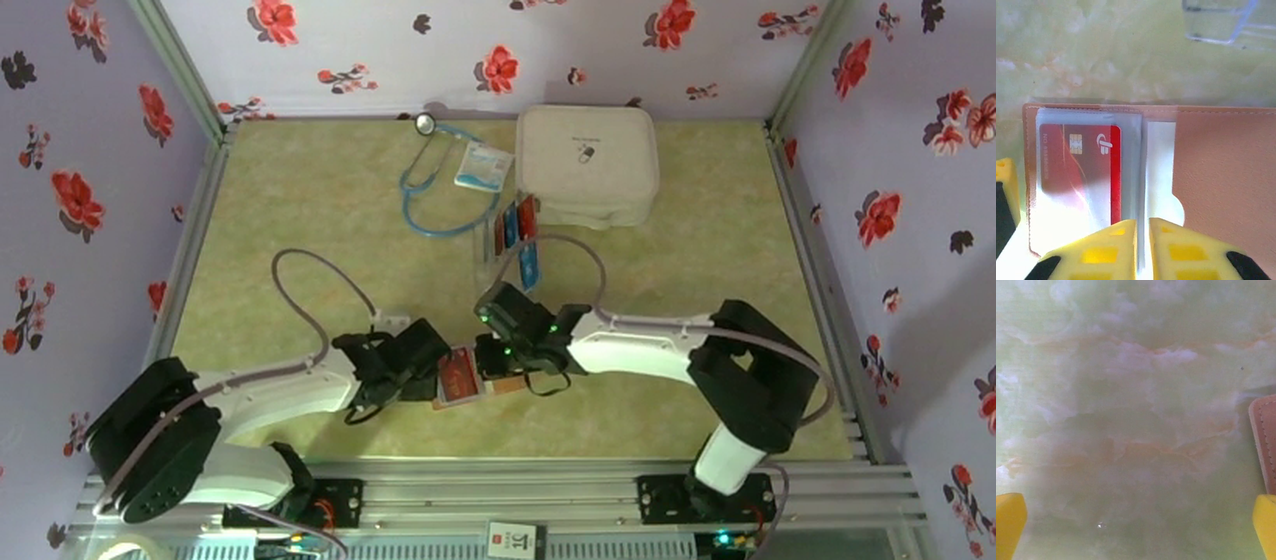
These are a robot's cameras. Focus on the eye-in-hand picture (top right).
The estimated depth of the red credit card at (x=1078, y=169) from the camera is 127 millimetres.
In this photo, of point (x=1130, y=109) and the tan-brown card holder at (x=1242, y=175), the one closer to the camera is the tan-brown card holder at (x=1242, y=175).
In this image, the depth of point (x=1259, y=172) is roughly 97 millimetres.
